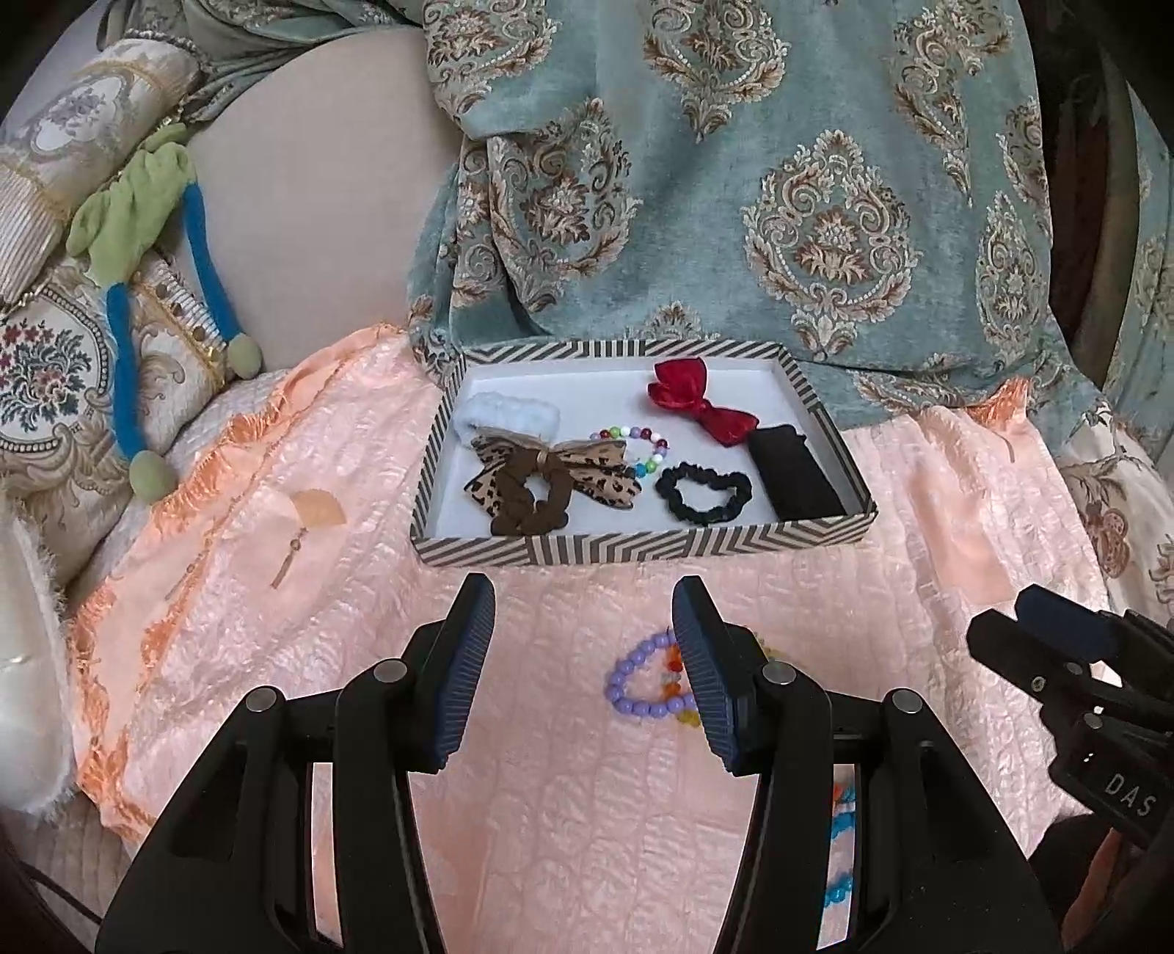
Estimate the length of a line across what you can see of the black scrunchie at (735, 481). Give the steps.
Actual size ≈ 6.9 cm
Edges: (655, 487), (746, 503)
Size in the image = √((746 − 655)² + (503 − 487)²) = 92 px
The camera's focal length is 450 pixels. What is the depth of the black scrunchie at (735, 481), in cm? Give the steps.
Distance from the camera = focal length × actual size ÷ size in the image = 450 × 6.9 ÷ 92 = 33.8 cm
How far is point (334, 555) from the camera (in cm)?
31.1
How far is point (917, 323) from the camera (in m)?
0.40
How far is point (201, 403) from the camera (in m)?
0.50
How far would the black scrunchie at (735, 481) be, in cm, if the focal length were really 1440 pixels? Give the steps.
Distance from the camera = focal length × actual size ÷ size in the image = 1440 × 6.9 ÷ 92 = 108.0 cm
